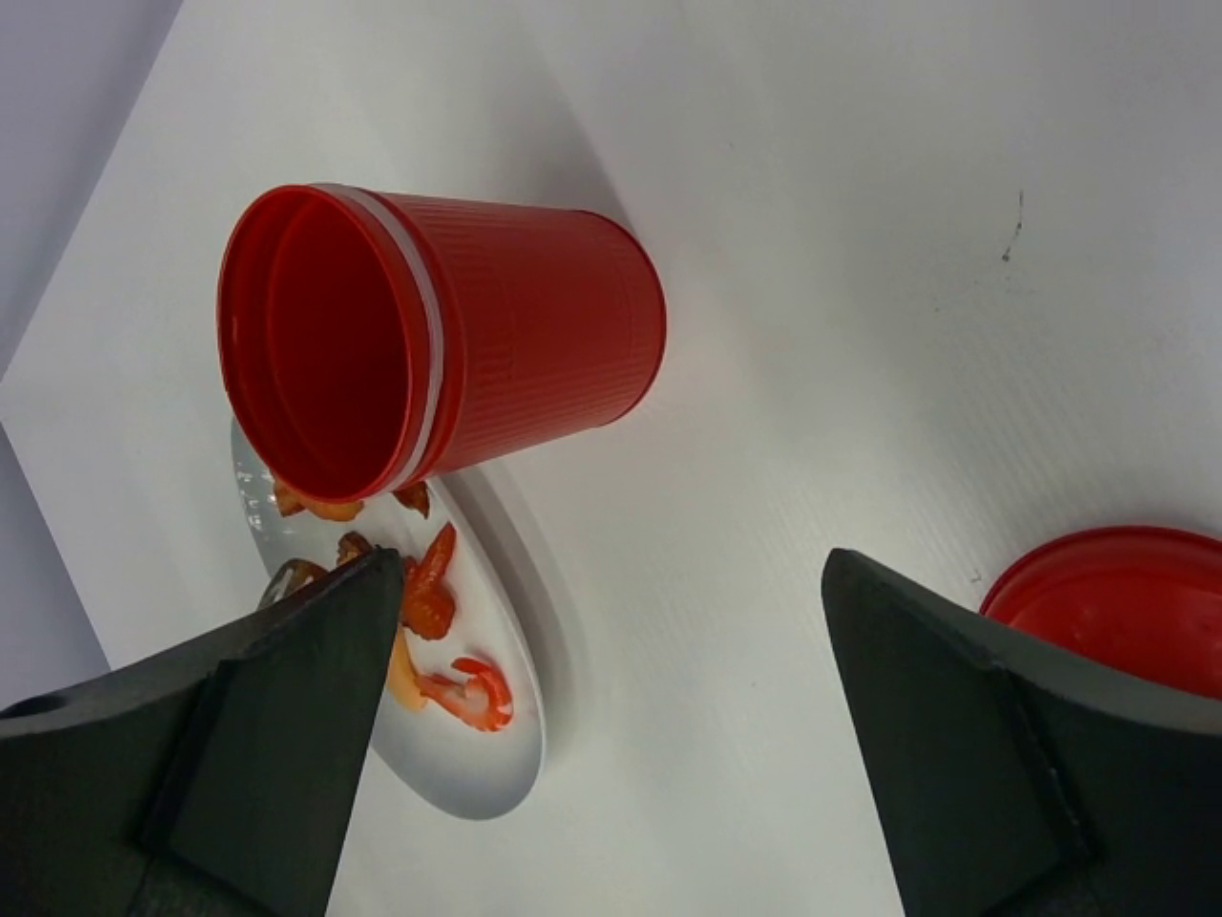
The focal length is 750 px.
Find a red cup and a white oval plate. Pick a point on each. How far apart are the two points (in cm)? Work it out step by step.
Red cup: pixel (409, 339), depth ~ 21.6 cm
White oval plate: pixel (472, 774), depth ~ 46.0 cm
Gap across the image ~ 22.9 cm
Depth gap = 46.0 - 21.6 = 24.4 cm
Total distance = sqrt(gap across the image**2 + depth gap**2) = sqrt(22.9**2 + 24.4**2) = 33.5 cm
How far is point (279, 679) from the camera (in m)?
0.097
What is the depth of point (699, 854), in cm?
40.0
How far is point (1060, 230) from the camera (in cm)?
24.9
